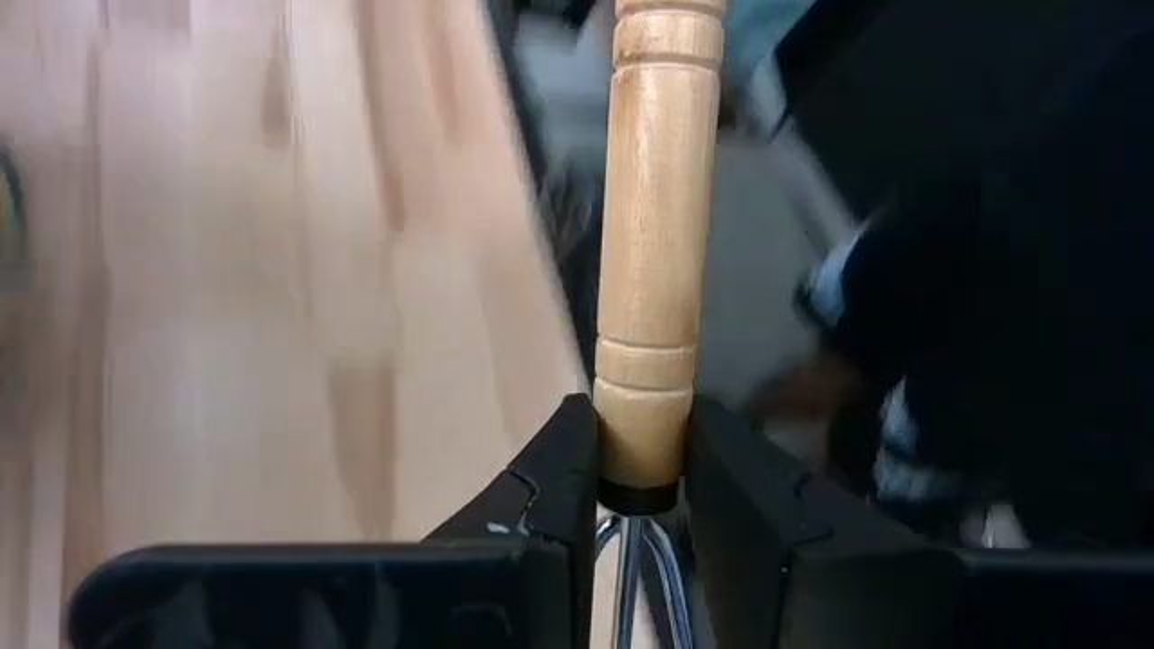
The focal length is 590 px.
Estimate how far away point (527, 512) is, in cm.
6.4
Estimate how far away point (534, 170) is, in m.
0.377
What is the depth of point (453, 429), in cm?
28.6
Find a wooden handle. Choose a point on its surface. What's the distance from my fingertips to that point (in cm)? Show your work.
Where the fingertips would meet: pixel (635, 431), depth ~ 11.0 cm
Wooden handle: pixel (668, 35), depth ~ 8.4 cm
Forward = object depth - fingertip depth = 8.4 - 11.0 = -2.6 cm
Right of the fingertips ~ 0.3 cm
Down from the fingertips ~ -6.2 cm
Distance = sqrt(forward**2 + right**2 + down**2) = sqrt((-2.6)**2 + 0.3**2 + (-6.2)**2) = 6.7 cm
